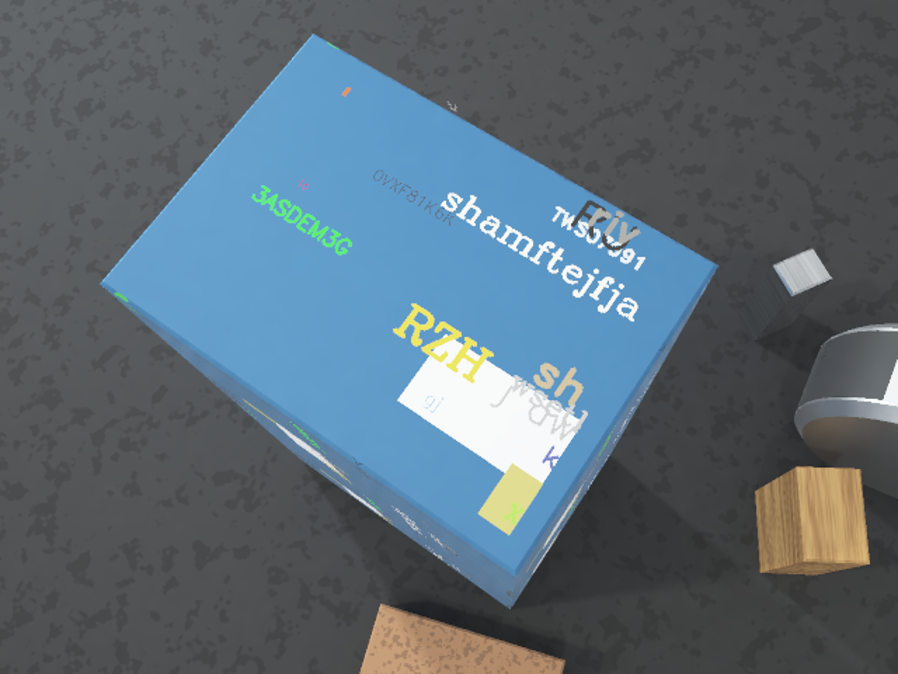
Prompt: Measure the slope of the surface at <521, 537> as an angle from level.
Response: 0 deg

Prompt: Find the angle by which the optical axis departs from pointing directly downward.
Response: 19 deg

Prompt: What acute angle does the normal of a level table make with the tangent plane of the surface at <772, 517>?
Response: 0 deg

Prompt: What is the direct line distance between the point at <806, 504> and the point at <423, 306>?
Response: 17.9 centimeters

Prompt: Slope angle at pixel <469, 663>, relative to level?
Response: 0 deg

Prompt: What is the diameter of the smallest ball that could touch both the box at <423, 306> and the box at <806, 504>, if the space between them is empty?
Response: 5.7 centimeters

